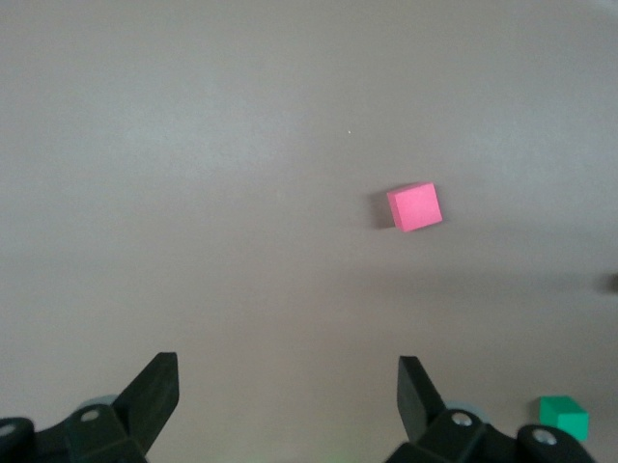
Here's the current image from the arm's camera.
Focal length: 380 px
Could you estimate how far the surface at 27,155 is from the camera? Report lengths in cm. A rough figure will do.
Around 61cm

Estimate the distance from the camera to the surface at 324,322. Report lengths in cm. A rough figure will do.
Around 64cm

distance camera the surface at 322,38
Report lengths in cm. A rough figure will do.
Around 57cm

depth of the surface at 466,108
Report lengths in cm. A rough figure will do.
Around 58cm

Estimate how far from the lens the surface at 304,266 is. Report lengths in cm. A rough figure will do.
Around 63cm

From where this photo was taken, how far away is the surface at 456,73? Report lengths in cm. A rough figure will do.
Around 58cm

